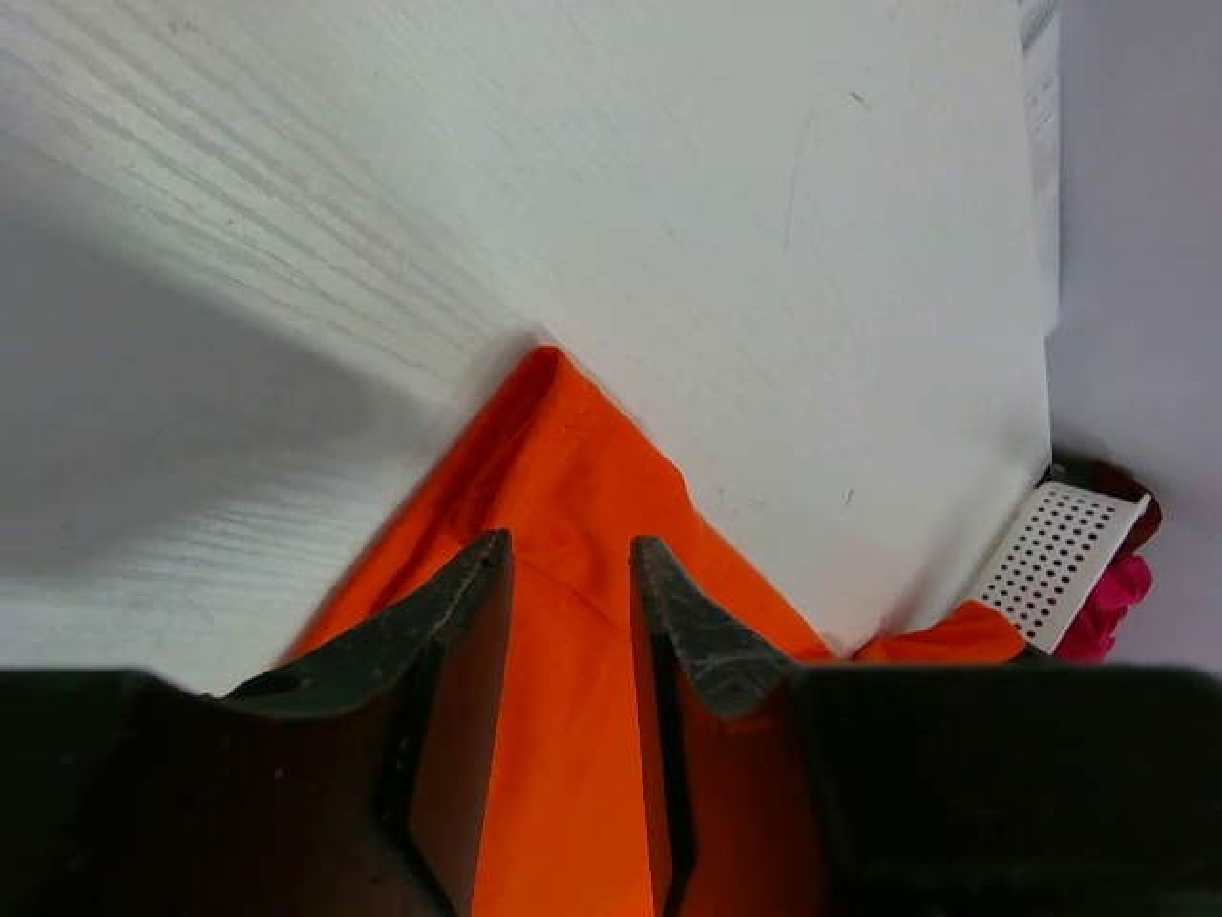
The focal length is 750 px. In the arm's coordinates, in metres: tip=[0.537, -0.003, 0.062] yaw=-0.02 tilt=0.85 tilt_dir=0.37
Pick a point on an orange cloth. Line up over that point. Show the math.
Orange cloth: at (564, 459)
Spot straight below the gripper: (468, 484)
Offset right in the picture ~ 0.025 m
Offset up in the picture ~ -0.002 m
Picture right, in the arm's axes = (cos(yaw), sin(yaw)) = (cos(-0.02), sin(-0.02)) = (1.000, -0.020)
Picture up, in the arm's axes = (-sin(yaw), cos(yaw)) = (0.020, 1.000)
Move = offset right * picture right + offset up * picture up = 0.025 * (1.000, -0.020) + (-0.002) * (0.020, 1.000) = (0.025, -0.003) m
New position = tip + move = (0.537, -0.003) + (0.025, -0.003) = (0.562, -0.006) m
Distance to move = sqrt(0.025**2 + (-0.003)**2) = 0.025 m
Lined up already (within 0.02 m)? 0.025 >= 0.02, so no
